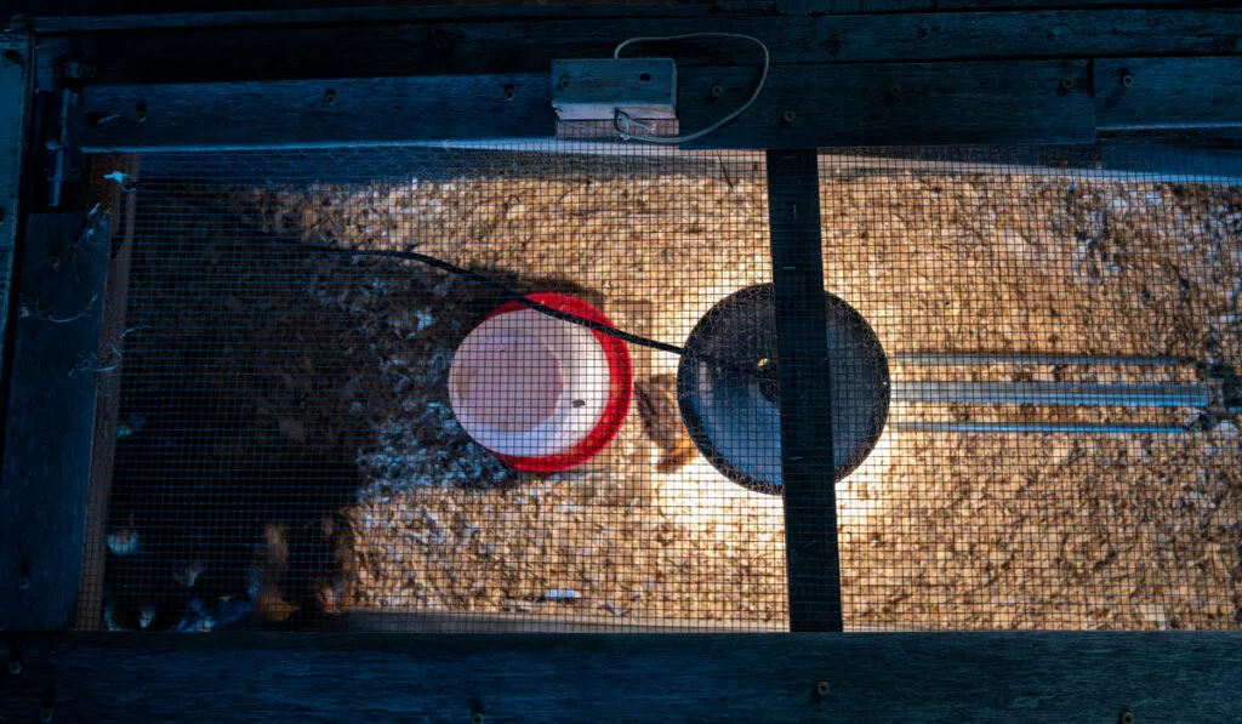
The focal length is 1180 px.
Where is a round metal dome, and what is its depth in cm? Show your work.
Position in the image: (752, 386)
Endpoints: (677, 386), (888, 386)
Size in pixels = 888 - 677 = 211 px
True size ~ 28.1 cm
Depth = focal length * true size / size in pixels = 1180 * 28.1 / 211 = 157.1 cm
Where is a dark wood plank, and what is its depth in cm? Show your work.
Position in the image: (805, 394)
Endpoints: (790, 152), (816, 628)
Size in pixels = sqrt((816 - 790)**2 + (628 - 152)**2) = 477 px
True size ~ 56.1 cm
Depth = focal length * true size / size in pixels = 1180 * 56.1 / 477 = 138.8 cm
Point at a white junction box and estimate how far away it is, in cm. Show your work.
Position in the image: (614, 89)
Endpoints: (552, 90), (676, 87)
Size in pixels = sqrt((676 - 552)**2 + (90 - 87)**2) = 124 px
True size ~ 14.5 cm
Depth = focal length * true size / size in pixels = 1180 * 14.5 / 124 = 138.0 cm
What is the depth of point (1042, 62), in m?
1.425
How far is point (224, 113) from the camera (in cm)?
145.7
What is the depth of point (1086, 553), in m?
1.742
